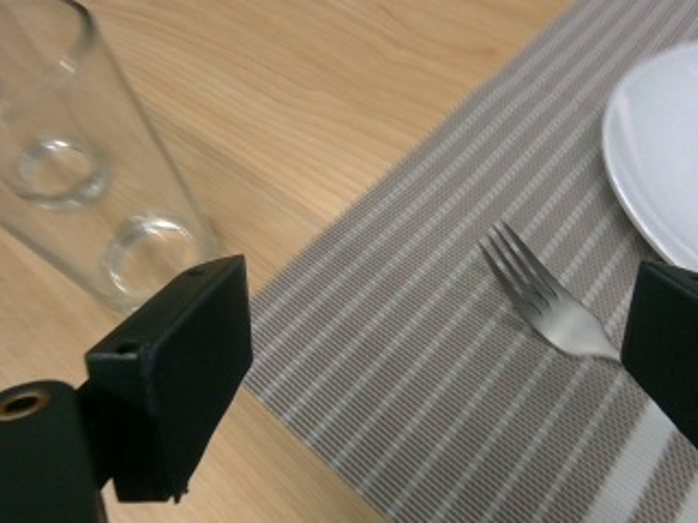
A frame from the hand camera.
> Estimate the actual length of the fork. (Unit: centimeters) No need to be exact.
approx. 7 cm
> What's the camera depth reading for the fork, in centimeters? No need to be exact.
approx. 19 cm
